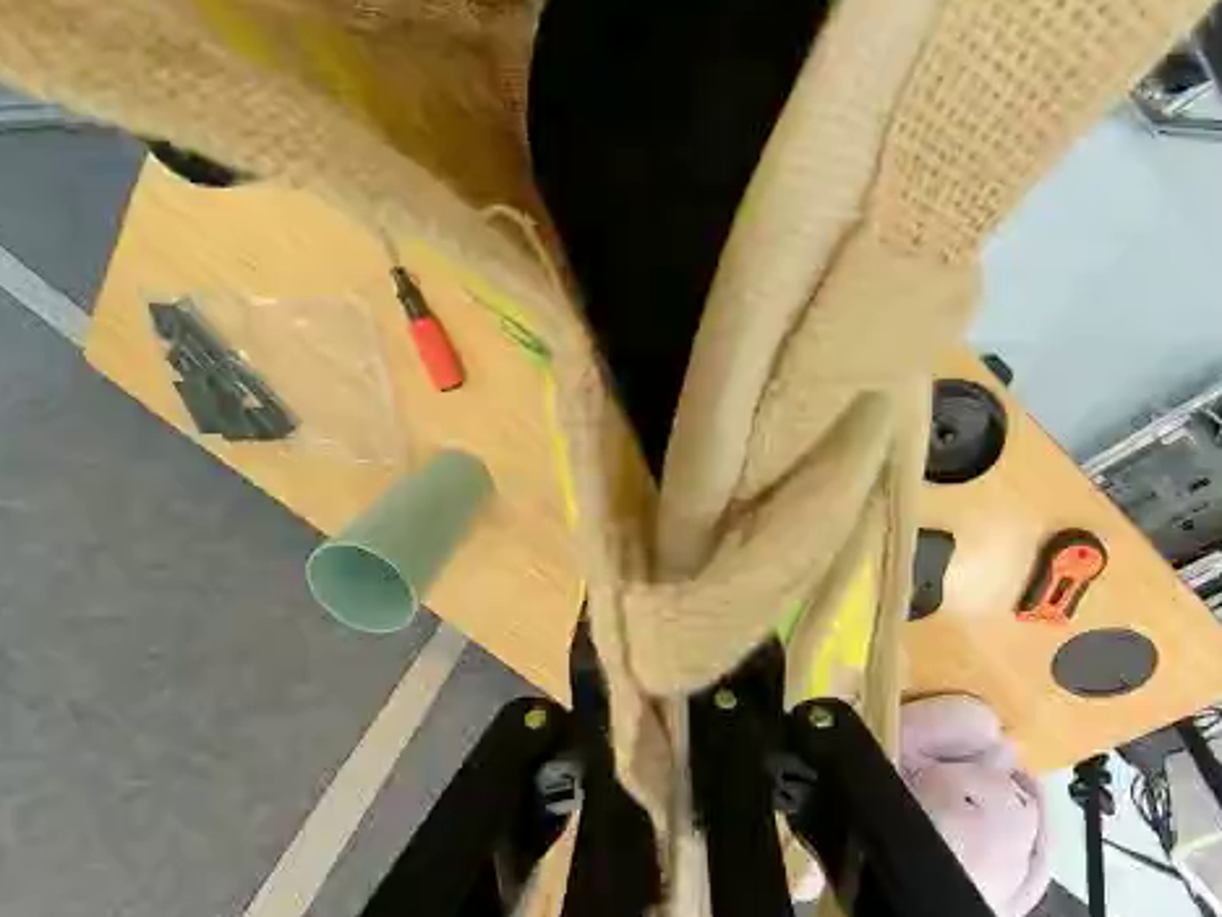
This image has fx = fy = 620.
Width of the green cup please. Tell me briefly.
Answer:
Around 3.0 inches across.
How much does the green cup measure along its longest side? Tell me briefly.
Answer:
Looks like 7.2 inches.
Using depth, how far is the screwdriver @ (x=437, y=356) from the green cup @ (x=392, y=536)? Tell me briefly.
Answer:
The distance is about 6.5 inches.
